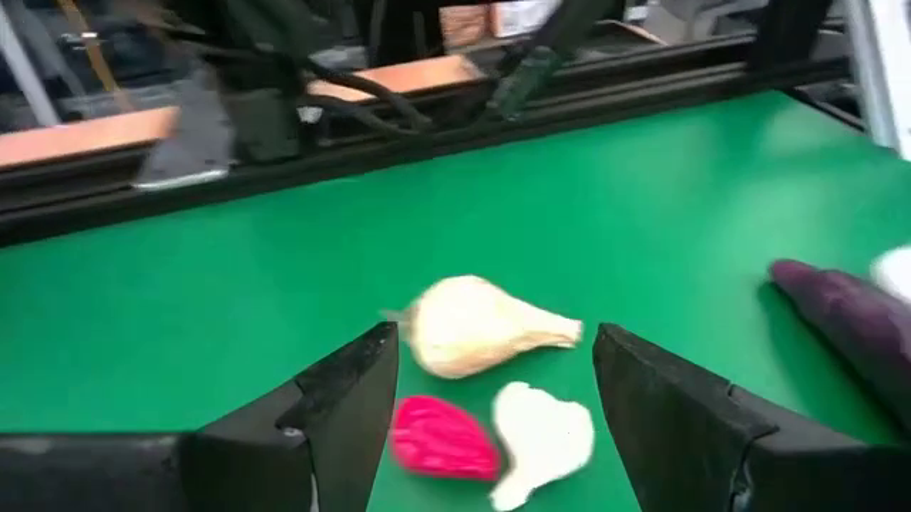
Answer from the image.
Prompt: Which of the white garlic bulb near 543,435 or the cream garlic bulb near 484,327 would a wiper moving downward from the image's top border reach sooner?
Response: the cream garlic bulb

Prompt: A horizontal line sweeps down the photo from the top edge. Which of the white garlic bulb near 543,435 or the cream garlic bulb near 484,327 does it touch first?
Response: the cream garlic bulb

